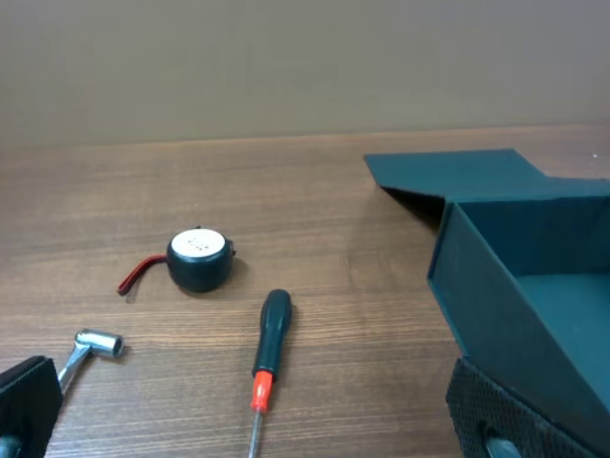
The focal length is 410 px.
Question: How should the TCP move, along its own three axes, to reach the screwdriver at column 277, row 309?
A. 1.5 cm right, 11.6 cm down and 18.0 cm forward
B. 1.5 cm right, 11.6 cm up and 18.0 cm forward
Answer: A

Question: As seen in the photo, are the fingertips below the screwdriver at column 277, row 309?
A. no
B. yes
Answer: B

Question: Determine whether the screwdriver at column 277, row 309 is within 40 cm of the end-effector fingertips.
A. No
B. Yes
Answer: B

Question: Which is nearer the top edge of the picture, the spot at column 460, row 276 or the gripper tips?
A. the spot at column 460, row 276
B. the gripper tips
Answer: A

